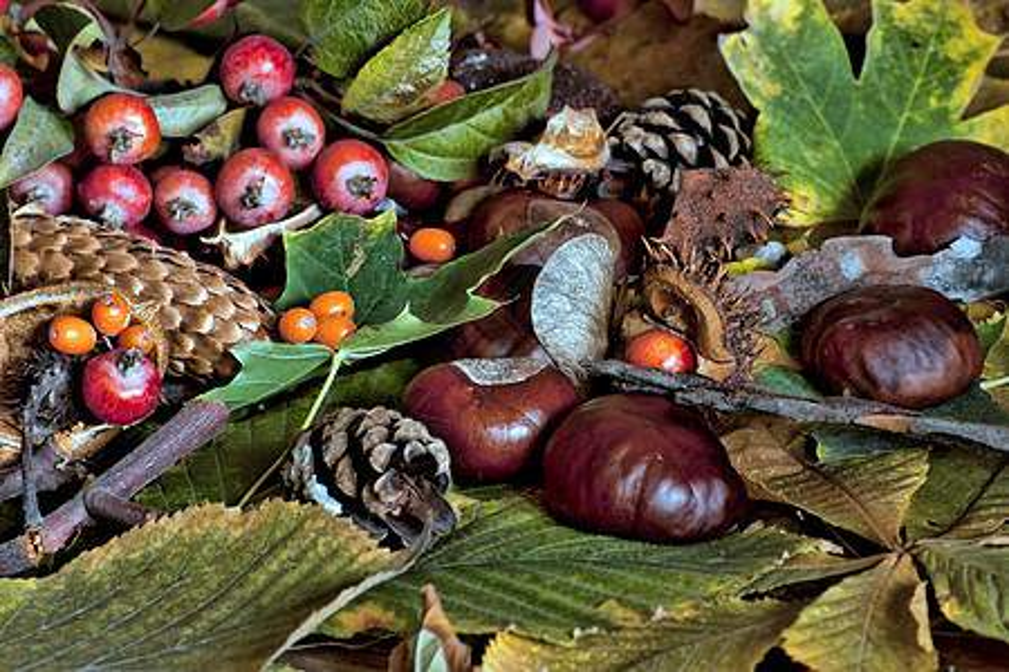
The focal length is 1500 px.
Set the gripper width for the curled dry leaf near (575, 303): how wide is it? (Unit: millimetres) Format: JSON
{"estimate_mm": 14}
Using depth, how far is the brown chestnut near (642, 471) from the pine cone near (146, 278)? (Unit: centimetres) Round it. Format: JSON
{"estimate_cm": 10}
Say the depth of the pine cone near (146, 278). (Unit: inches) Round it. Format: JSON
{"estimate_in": 11}
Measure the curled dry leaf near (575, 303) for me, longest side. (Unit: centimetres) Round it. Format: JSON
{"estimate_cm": 3}
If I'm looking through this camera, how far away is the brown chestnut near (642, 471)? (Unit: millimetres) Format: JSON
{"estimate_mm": 239}
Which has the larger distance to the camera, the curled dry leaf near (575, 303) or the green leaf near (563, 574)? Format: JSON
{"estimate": "curled dry leaf"}
